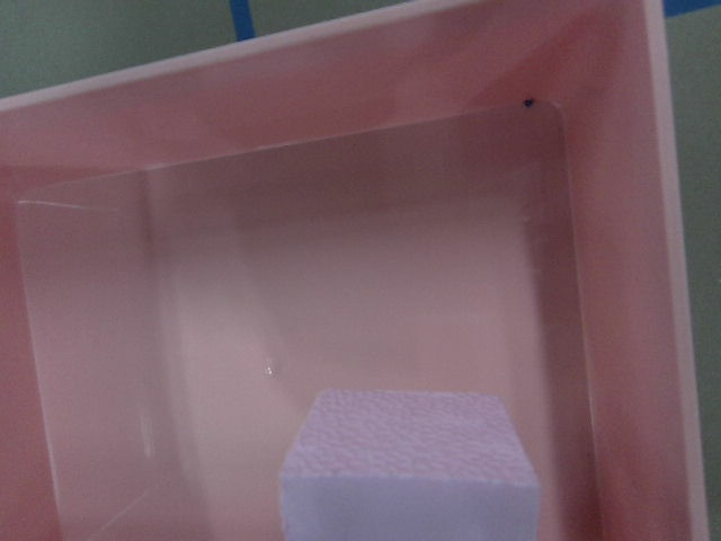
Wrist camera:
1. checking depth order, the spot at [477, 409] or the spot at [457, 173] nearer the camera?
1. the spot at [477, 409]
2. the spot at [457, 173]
1
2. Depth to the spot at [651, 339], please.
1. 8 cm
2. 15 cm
2
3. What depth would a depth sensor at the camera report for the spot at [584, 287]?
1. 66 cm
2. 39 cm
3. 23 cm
3
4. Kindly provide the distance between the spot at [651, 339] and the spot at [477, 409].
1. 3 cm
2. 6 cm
2
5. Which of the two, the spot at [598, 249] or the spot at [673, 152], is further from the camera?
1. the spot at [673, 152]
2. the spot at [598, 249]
2
